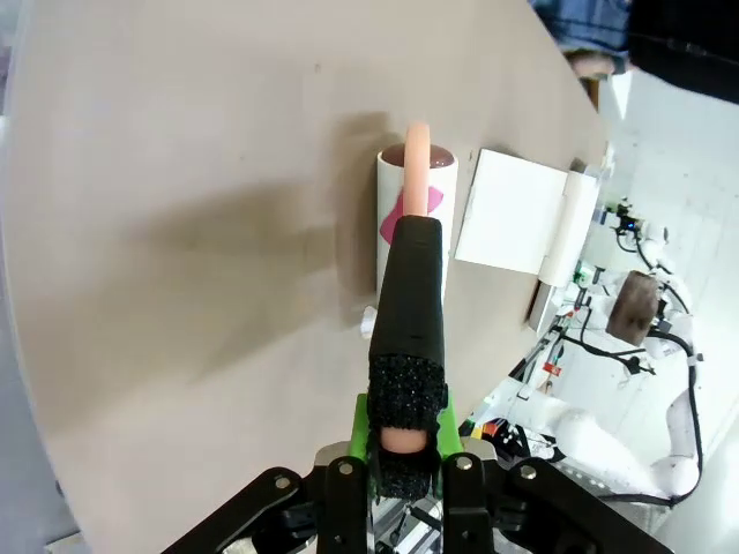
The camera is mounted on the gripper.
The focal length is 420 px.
Is point <238, 239> less than 0.91 ft away from where the picture was taken? Return a boolean. -> True
Is the tabletop at <173, 231> less than 0.7 ft away from where the picture was taken? Return a boolean. -> True
Is point <698, 502> less than 20 ft away from where the picture was taken? Return a boolean. -> True
Is point <631, 139> less than 5 ft away from where the picture was taken? Return a boolean. -> False
Is point <663, 181> less than 7 ft away from where the picture was taken? Return a boolean. -> False
Is point <247, 216> less than 0.4 ft away from where the picture was taken? Return a boolean. -> False
Identify the one closer to the camera: point <483, 210> or point <580, 399>. Use a full sentence. -> Comparing how far point <483, 210> and point <580, 399> are from the camera, the nearer is point <483, 210>.
